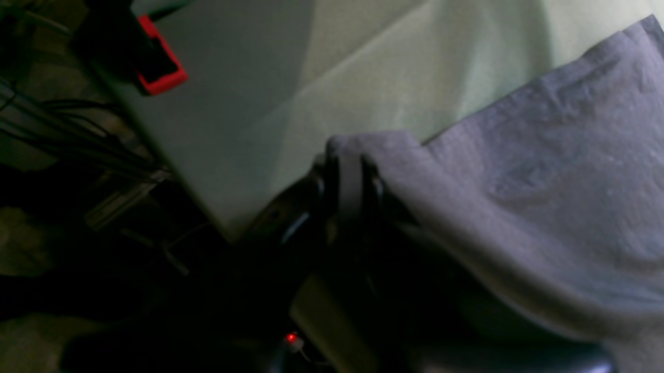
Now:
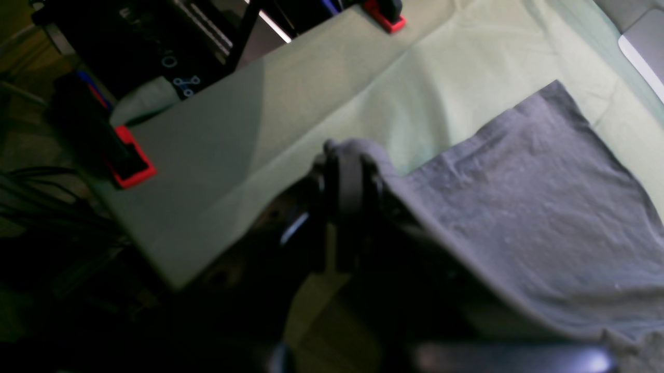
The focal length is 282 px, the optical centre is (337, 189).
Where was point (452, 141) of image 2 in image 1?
[554, 62]
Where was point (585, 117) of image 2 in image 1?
out of view
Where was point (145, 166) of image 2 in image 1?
[174, 67]
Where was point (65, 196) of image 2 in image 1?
[95, 129]
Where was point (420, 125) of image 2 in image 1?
[513, 41]
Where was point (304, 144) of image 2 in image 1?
[366, 55]
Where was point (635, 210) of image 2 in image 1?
out of view
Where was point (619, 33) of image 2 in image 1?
out of view
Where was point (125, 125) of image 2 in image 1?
[149, 16]
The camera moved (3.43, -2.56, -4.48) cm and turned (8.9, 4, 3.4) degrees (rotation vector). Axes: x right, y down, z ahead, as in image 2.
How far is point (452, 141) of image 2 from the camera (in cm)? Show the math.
Same point in image 1: (554, 62)
Lens distortion: small
Without the rotation = (554, 62) rotated by (-8.9, -4, -3.4) degrees = (508, 106)
Shift in x = 508 − 452 = 56 px
Pixels from centre = 508 − 337 = 171 px
Depth = (focal length × move right − pixels from centre × move ahead) ÷ shift = (282 × 3.43 − 171 × (-4.48)) ÷ 56 = (967.26 − (-766.08)) ÷ 56 = 1733.34 ÷ 56 = 31.0 cm
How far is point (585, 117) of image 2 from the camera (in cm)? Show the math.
Same point in image 1: out of view, so can't triangulate
Estimated depth ≈ 36.9 cm
